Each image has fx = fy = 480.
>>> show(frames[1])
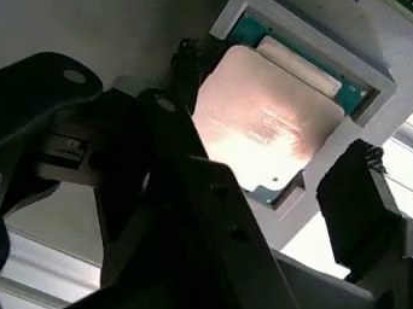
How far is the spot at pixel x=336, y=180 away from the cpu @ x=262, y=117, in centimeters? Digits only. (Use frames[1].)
2.9
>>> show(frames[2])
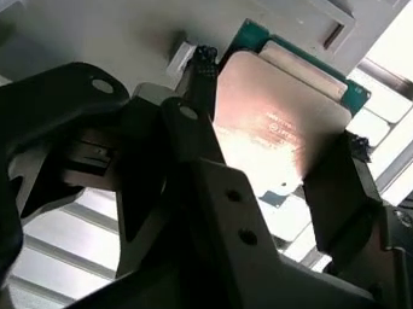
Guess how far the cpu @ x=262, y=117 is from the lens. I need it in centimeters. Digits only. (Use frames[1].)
14.8
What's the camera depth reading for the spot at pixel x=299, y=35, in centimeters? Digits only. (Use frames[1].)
13.7
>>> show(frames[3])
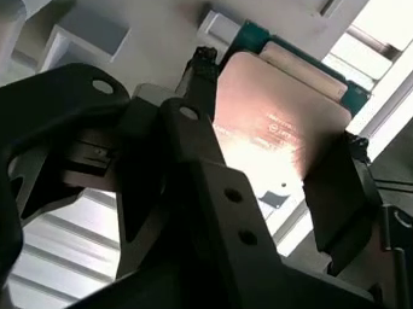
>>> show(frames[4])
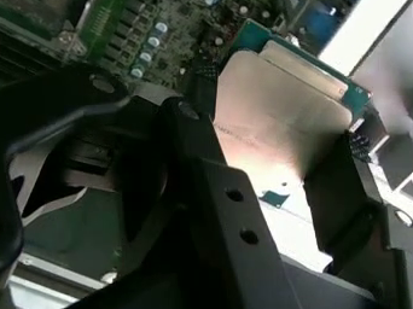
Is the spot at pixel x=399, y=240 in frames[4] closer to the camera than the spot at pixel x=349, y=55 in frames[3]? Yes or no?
yes
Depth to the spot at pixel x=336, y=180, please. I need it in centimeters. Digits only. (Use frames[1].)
14.3
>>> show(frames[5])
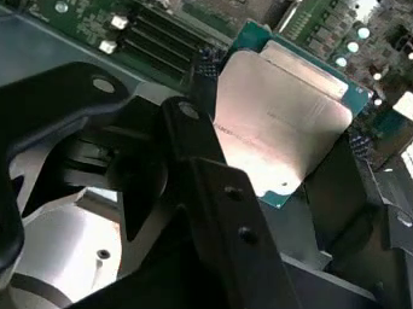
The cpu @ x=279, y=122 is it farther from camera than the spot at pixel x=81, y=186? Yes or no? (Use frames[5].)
yes
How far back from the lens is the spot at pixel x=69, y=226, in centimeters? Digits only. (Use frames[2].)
29.6
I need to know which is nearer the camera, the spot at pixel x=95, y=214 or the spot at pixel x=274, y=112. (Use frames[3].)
spot at pixel x=274, y=112
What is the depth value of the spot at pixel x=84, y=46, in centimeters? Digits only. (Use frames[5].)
35.3
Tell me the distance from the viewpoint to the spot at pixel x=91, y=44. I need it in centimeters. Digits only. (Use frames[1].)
15.5
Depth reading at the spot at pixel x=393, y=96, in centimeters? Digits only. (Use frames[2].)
23.5
